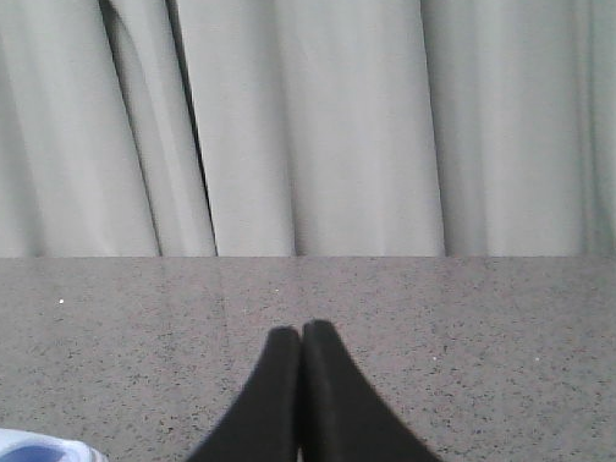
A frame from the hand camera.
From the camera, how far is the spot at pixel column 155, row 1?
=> ~62.7cm.
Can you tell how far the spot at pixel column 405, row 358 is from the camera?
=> ~46.3cm.
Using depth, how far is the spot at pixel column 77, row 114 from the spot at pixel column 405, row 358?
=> ~47.3cm.
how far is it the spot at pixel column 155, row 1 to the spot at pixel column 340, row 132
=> ~24.0cm.
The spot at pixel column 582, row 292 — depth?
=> ~53.7cm.
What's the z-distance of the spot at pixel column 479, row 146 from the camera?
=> ~61.5cm.
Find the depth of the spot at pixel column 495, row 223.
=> ~63.0cm.
